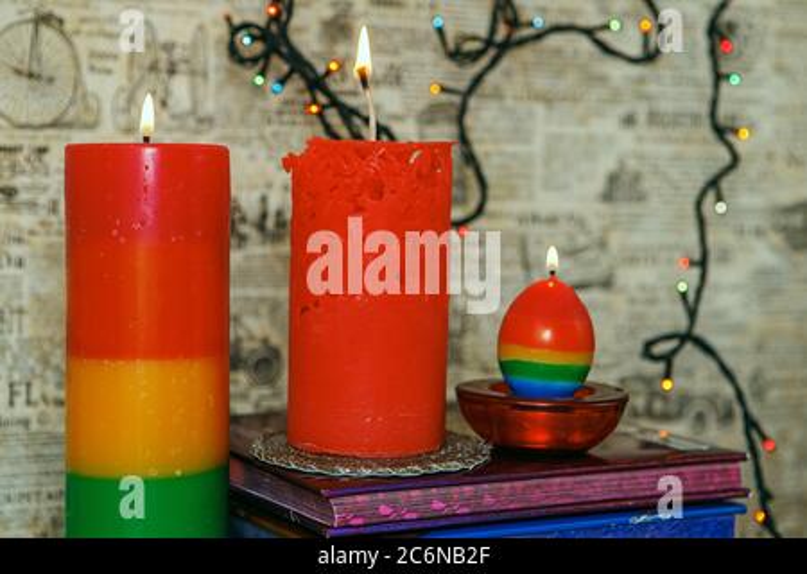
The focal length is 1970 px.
the blue book at (560, 524) depth (mm) = 839
distance camera to the red glass saucer at (542, 417) (mm) = 864
the rainbow striped pillar candle at (147, 338) z-depth (mm) = 806
the small egg-shaped rainbow candle at (546, 339) range from camera (mm) = 868
